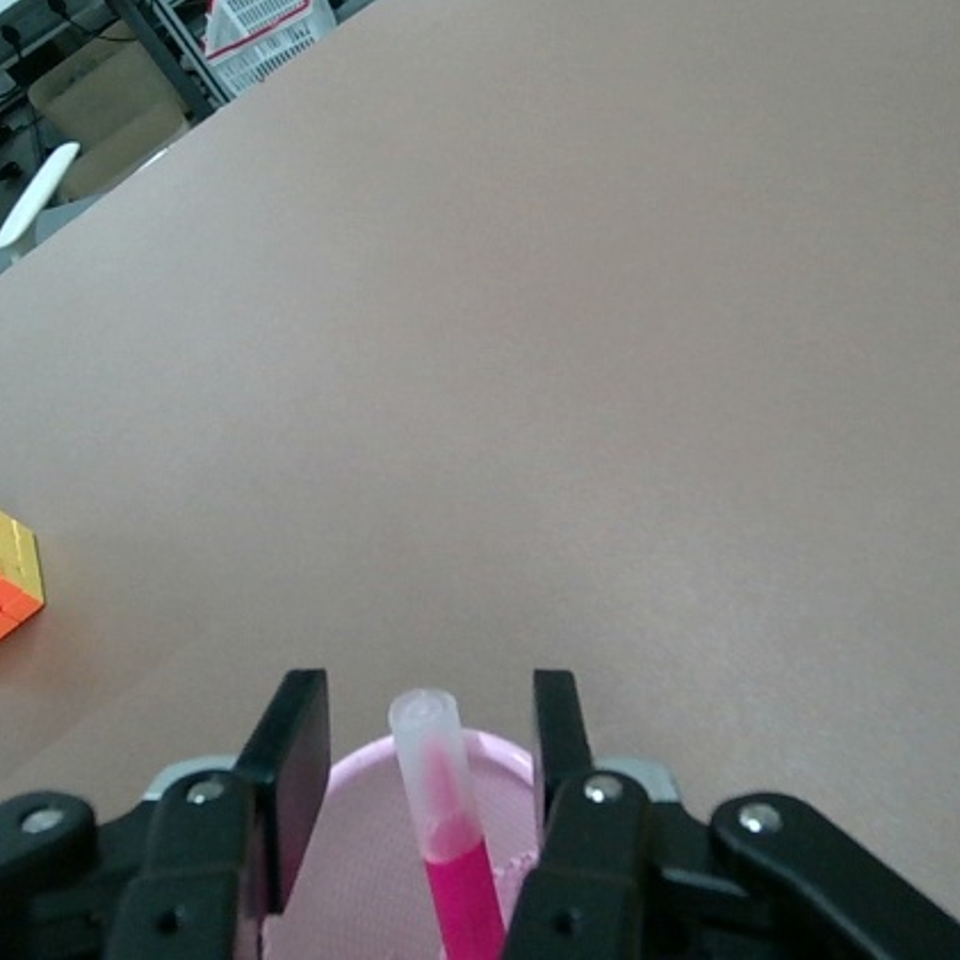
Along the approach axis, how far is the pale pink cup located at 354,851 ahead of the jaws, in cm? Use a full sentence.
Depth-wise, along the approach, the pale pink cup located at 354,851 lies in front of the fingers by 5.4 cm.
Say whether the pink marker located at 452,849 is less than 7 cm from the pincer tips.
Yes.
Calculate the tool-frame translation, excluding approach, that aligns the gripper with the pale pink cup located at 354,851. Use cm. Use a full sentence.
The gripper should go 2.2 cm to the left and 5.1 cm down.
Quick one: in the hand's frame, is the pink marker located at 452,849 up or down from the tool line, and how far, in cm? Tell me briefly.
Go 3.1 cm down.
